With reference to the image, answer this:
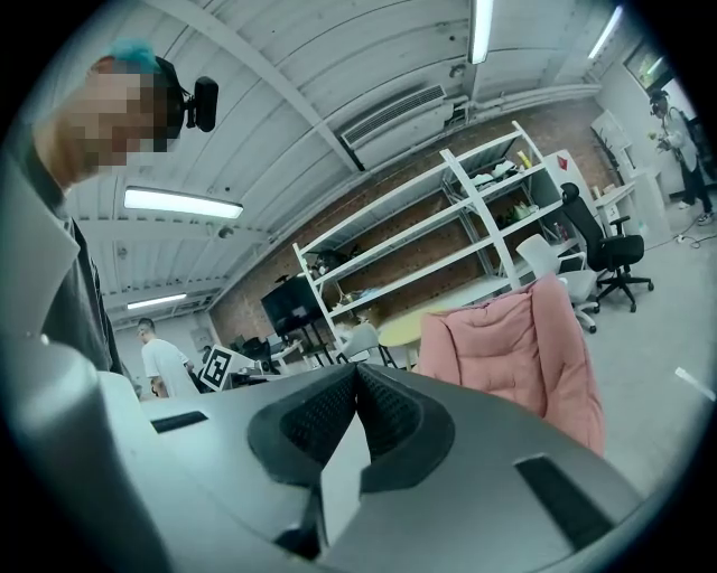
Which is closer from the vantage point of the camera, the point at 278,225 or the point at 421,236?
the point at 421,236

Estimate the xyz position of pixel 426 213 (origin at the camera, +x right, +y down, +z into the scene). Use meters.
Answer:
(0.903, -0.940, 2.079)

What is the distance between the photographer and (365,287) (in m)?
2.491

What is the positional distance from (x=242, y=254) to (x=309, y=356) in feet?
8.627

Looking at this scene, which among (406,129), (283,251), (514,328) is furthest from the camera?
(283,251)

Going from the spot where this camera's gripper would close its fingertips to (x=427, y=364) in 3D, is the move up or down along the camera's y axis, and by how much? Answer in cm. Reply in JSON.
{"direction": "down", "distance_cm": 29.4}

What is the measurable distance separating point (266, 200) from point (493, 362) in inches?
118.95

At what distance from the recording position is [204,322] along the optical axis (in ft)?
13.962

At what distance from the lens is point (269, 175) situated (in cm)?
180.8

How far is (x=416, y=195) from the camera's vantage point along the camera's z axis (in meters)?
1.907

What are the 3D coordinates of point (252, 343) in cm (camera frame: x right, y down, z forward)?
(-154.0, 86.7, 216.6)

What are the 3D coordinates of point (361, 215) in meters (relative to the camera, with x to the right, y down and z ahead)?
(0.031, -0.733, 1.747)

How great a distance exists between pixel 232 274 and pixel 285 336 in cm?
243.3

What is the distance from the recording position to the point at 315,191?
2574 mm

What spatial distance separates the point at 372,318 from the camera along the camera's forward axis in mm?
2020

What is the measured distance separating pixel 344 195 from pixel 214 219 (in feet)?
6.556

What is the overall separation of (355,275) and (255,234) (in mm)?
2042

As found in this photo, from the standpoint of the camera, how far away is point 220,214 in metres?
1.480

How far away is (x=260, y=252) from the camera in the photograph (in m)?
3.153

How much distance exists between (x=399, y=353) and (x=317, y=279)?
4.533 ft

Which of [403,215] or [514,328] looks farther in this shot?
[403,215]

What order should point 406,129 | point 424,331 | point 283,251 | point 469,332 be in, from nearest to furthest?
point 469,332 → point 424,331 → point 406,129 → point 283,251

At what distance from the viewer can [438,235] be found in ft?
6.766

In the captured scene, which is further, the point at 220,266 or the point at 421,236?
the point at 220,266

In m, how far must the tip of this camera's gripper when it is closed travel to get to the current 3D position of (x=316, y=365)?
3.093

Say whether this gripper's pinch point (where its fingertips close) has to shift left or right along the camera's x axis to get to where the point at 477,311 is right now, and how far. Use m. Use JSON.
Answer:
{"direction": "right", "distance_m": 0.540}

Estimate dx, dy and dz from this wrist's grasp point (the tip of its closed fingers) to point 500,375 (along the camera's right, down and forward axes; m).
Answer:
(0.580, 0.319, 0.411)
